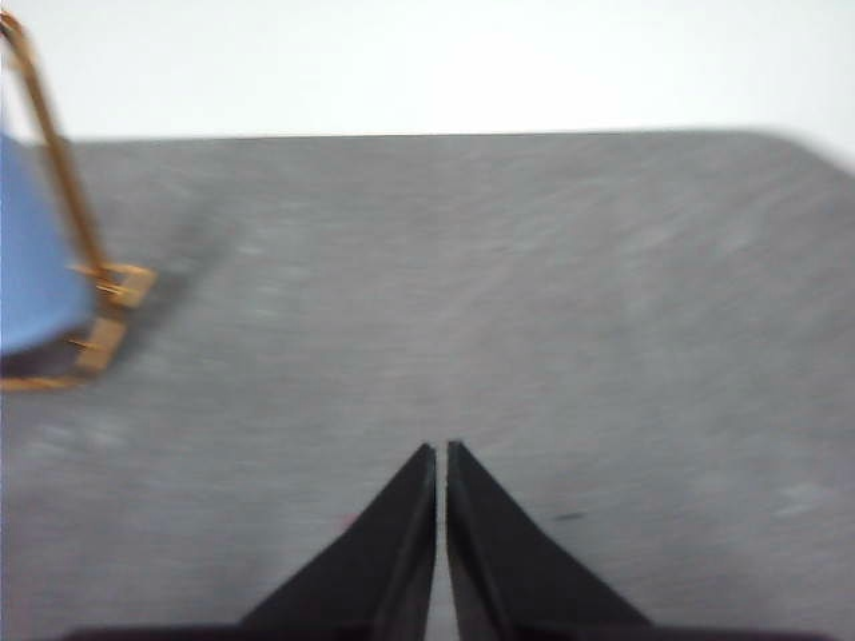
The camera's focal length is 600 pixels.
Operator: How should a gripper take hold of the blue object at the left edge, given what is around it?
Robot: Move the camera left to see it fully first, then grip it gently while keeping clear of the gold-coloured frame beside it.
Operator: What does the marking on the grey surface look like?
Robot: The grey surface has a faint, mottled pattern of lighter and darker patches.
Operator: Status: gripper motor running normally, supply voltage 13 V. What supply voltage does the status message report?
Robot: 13 V
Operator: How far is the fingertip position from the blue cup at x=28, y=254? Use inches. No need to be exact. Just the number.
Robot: 10
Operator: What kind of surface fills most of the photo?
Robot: A flat, mottled grey surface
